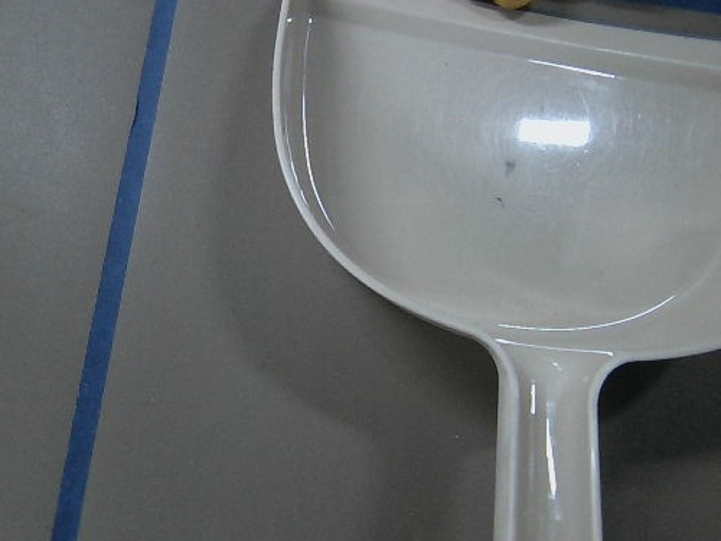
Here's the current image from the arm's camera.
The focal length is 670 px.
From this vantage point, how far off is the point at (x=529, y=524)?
around 0.203 m
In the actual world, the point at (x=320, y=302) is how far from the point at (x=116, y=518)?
around 0.115 m
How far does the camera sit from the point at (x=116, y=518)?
around 0.255 m
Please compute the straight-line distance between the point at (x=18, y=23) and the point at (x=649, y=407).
around 0.318 m
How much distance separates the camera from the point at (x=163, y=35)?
around 0.294 m
